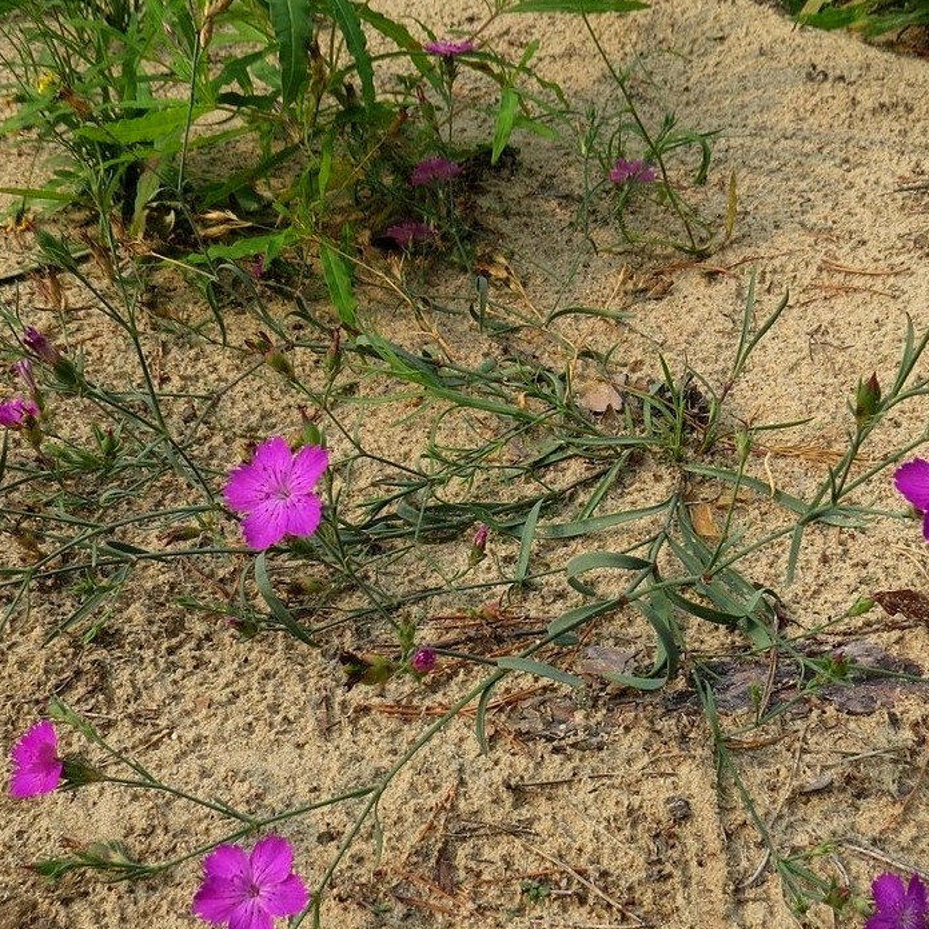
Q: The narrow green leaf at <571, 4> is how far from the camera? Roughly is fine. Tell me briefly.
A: Roughly 48 centimetres from the viewpoint.
